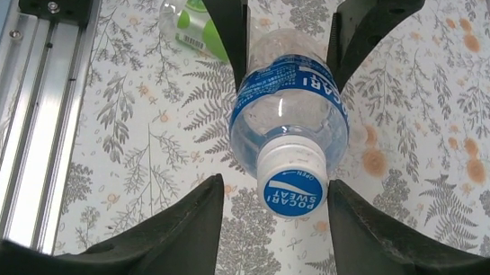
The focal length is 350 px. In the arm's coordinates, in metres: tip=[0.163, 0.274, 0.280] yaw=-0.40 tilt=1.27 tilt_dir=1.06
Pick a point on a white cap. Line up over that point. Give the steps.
White cap: pixel (292, 174)
Where the gripper would land: (275, 186)
Offset right in the image ≈ 0.002 m
Offset up in the image ≈ 0.002 m
Image right, in the arm's axes = (cos(yaw), sin(yaw)) = (cos(-0.40), sin(-0.40)) = (0.921, -0.389)
Image up, in the arm's axes = (-sin(yaw), cos(yaw)) = (0.389, 0.921)
Move = offset right × image right + offset up × image up = 0.002 × (0.921, -0.389) + 0.002 × (0.389, 0.921) = (0.003, 0.001) m
Goal = tip + move = (0.163, 0.274) + (0.003, 0.001) = (0.166, 0.275) m
Length of the move = √(0.003² + 0.001²) = 0.003 m
Lined up before the move (within 0.02 m)? 0.003 < 0.02, so yes
